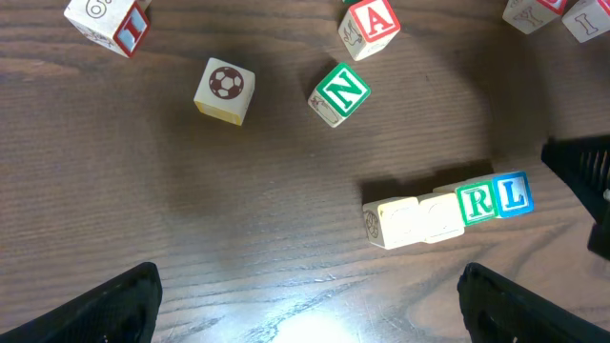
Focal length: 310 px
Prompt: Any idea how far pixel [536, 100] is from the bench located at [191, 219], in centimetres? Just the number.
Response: 30.3

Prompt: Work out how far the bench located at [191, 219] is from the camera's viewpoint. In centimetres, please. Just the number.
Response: 21.2

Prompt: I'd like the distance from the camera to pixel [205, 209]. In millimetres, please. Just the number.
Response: 214

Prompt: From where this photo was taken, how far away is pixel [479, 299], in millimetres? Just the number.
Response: 81

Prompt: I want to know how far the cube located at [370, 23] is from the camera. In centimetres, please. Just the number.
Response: 21.5

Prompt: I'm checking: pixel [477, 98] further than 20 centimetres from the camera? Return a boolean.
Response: True

